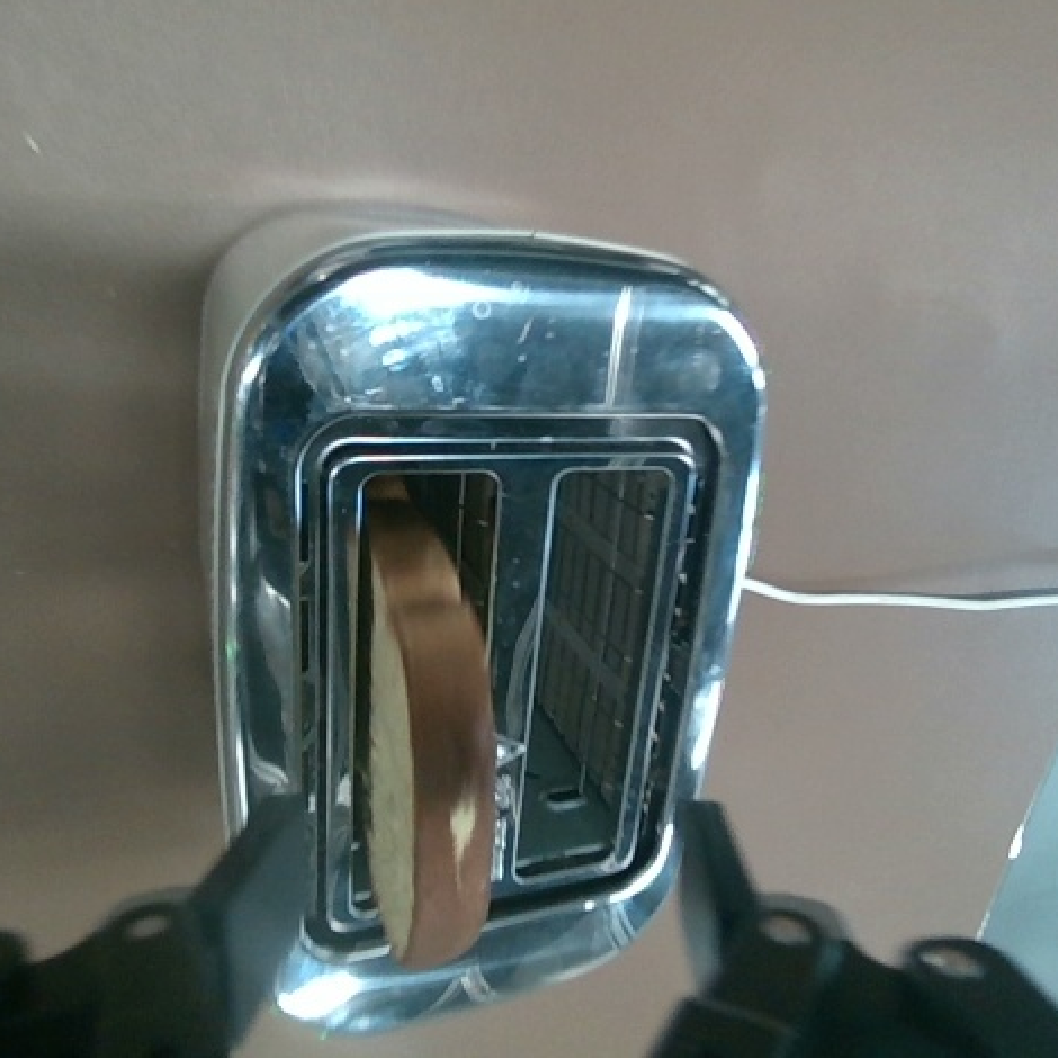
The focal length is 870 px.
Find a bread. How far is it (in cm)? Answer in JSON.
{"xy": [426, 743], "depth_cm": 17.5}
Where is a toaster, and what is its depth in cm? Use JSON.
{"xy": [485, 372], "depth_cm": 21.9}
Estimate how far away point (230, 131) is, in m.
0.338
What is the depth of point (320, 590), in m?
0.223
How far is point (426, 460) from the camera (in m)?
0.221
